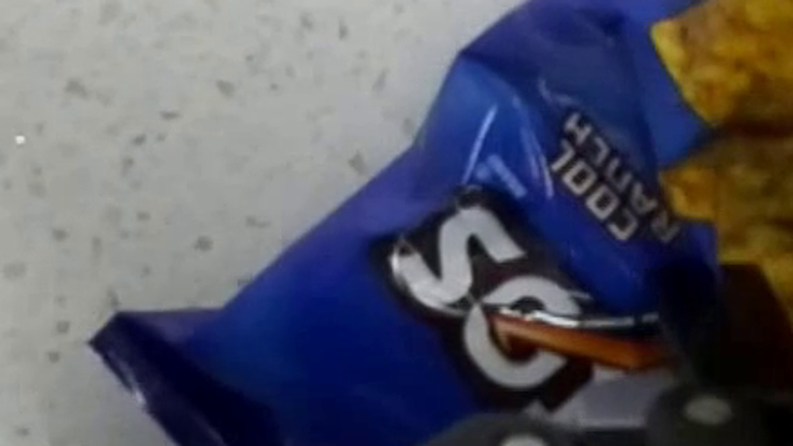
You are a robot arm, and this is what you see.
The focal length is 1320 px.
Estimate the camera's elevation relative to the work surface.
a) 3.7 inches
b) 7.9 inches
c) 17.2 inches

b

